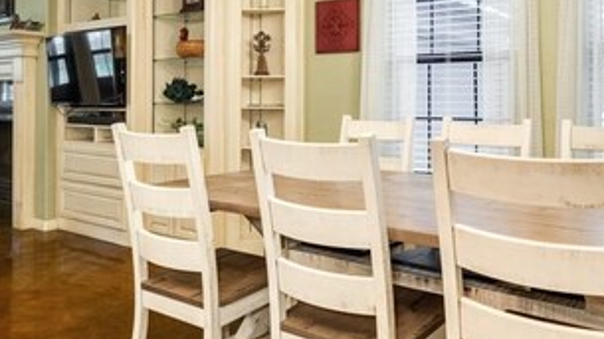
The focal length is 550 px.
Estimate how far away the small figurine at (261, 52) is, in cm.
398.8
